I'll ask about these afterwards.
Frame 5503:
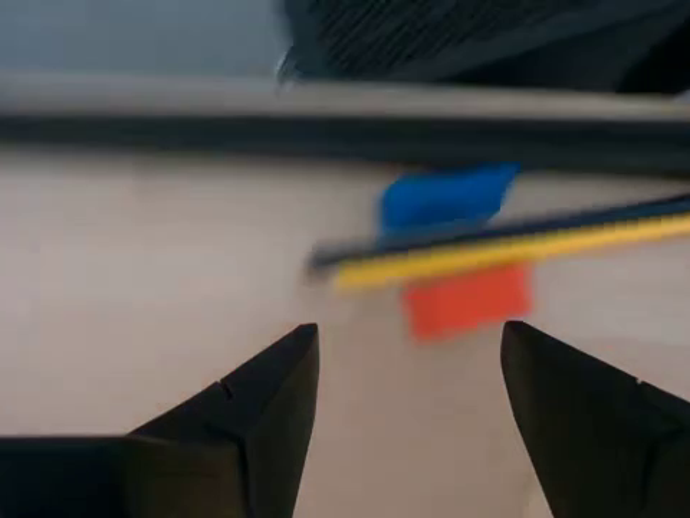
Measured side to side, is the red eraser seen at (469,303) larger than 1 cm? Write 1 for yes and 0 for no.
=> 1
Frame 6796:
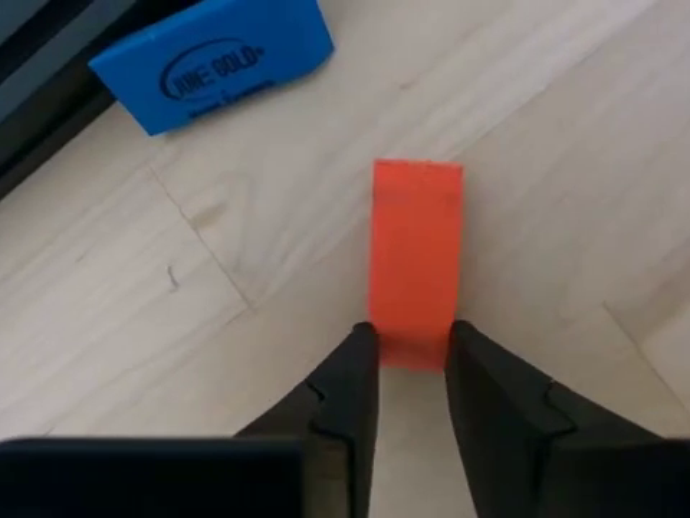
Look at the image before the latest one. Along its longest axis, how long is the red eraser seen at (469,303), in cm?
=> It's about 5.0 cm long.
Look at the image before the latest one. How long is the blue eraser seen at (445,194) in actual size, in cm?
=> My estimate is 4.8 cm.
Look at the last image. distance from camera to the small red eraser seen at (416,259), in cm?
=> It's about 9.2 cm away.
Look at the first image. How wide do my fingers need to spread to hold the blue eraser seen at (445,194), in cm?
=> I'd estimate 2.2 cm.
